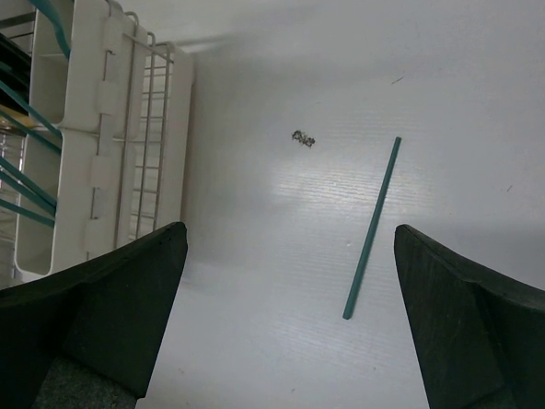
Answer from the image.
Identify whether the slender teal plastic utensil @ x=48, y=125 is left or right of the gripper in the image. Answer in a sentence.

Pretty sure it's left.

Given the gripper's current pointing direction, how far ahead of the fingertips is the thin teal utensil @ x=353, y=297, in mm? Tell me briefly.

Close to 66 mm.

Relative to the TCP, is the thin teal utensil @ x=353, y=297 off to the right? (yes/no)

yes

How far ahead of the fingertips, along the approach axis, is the slender teal plastic utensil @ x=48, y=125, in mm? Answer in a sentence.

That'd be 143 mm.

